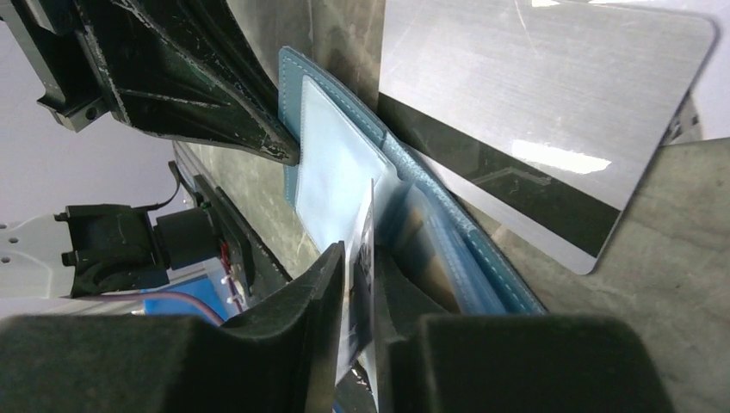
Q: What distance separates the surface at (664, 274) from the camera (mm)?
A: 73 millimetres
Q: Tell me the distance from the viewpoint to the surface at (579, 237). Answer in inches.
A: 3.3 inches
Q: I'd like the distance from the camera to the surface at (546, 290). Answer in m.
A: 0.097 metres
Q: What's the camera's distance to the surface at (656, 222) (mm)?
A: 72 millimetres
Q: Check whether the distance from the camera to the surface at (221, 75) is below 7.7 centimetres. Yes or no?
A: no
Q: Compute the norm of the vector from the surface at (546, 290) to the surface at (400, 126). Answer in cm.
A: 6.8 centimetres
